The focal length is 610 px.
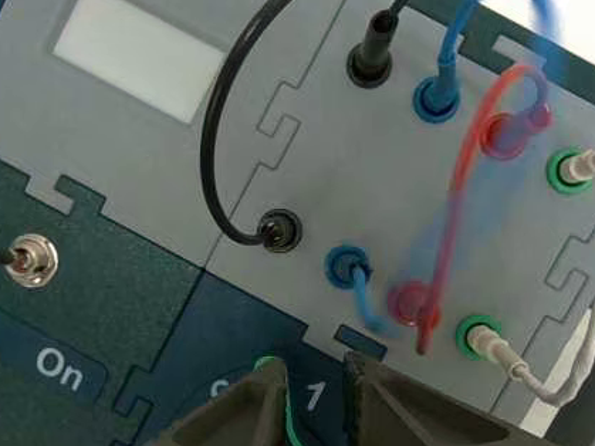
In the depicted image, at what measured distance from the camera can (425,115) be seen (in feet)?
0.607

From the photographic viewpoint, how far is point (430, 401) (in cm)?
10.4

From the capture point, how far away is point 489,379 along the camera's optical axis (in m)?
0.185

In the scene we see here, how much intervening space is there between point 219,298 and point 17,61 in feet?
0.320

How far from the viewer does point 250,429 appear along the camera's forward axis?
92mm

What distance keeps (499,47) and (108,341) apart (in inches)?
5.93

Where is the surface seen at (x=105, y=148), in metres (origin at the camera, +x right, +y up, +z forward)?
(-0.060, 0.023, 0.189)

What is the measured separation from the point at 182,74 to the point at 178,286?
0.066 m

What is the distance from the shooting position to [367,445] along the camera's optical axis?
118 mm

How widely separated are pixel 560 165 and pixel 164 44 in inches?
4.95

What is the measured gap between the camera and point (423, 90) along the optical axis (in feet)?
0.605

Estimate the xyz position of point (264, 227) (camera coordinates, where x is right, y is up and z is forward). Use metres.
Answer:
(-0.010, -0.002, 0.183)

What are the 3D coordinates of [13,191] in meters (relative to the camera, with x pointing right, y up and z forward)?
(-0.090, 0.010, 0.190)

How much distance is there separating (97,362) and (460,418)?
0.425 ft

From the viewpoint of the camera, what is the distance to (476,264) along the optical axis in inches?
7.32

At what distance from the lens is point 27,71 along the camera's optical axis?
0.190 metres

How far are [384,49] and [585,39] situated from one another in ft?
0.499

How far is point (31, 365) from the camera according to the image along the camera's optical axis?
0.189 meters
